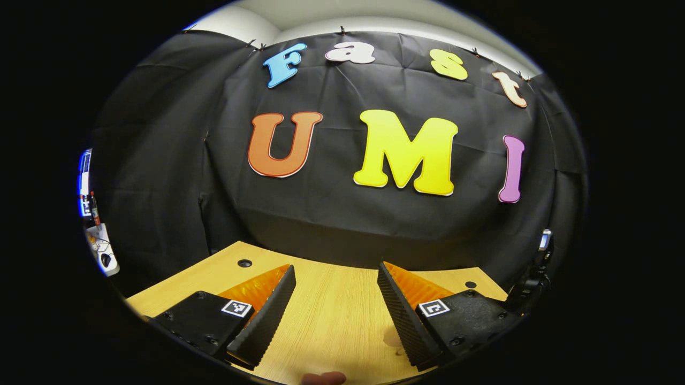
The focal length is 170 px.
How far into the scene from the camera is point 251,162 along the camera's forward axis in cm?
61.8

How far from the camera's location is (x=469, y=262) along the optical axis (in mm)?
566

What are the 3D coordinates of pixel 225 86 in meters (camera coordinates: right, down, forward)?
(-0.588, -0.621, 0.529)

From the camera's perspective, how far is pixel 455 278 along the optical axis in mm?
511

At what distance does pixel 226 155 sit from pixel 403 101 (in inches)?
29.65

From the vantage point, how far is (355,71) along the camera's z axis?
21.69 inches

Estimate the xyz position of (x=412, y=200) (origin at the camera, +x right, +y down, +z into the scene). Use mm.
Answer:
(246, 19, 572)

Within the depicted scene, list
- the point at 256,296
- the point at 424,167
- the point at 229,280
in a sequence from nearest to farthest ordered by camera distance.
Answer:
the point at 256,296 → the point at 229,280 → the point at 424,167

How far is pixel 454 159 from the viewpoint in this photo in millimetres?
533

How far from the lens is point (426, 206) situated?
56.8 centimetres

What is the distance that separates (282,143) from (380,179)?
1.320ft

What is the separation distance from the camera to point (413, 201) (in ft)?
1.88

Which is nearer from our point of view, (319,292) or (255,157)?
(319,292)

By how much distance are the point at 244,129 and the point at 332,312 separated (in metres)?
0.83

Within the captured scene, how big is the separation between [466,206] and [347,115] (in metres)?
0.60

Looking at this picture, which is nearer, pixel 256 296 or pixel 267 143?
pixel 256 296

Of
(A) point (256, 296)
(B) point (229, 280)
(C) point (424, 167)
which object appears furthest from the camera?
(C) point (424, 167)

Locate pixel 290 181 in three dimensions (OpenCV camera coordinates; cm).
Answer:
(-19.4, -5.8, 60.9)

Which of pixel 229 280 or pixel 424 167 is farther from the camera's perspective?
pixel 424 167

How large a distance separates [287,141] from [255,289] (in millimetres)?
618

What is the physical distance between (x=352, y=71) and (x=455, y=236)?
89.0 centimetres

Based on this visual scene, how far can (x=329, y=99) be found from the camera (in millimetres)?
578

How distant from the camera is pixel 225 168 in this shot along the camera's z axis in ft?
1.92
